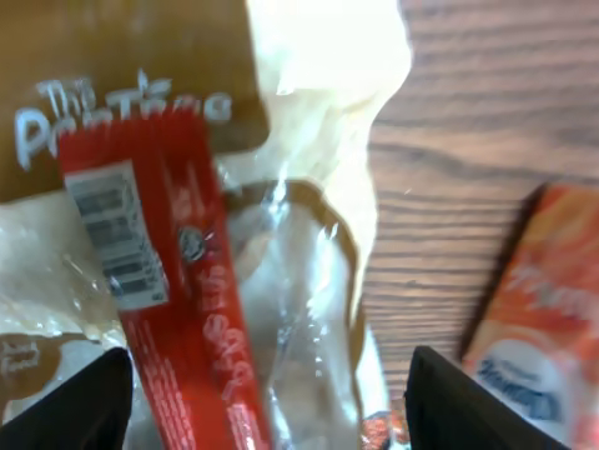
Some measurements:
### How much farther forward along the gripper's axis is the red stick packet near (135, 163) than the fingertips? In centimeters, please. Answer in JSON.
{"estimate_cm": 1.1}

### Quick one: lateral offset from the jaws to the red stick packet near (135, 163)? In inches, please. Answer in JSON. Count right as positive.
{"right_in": -1.0}

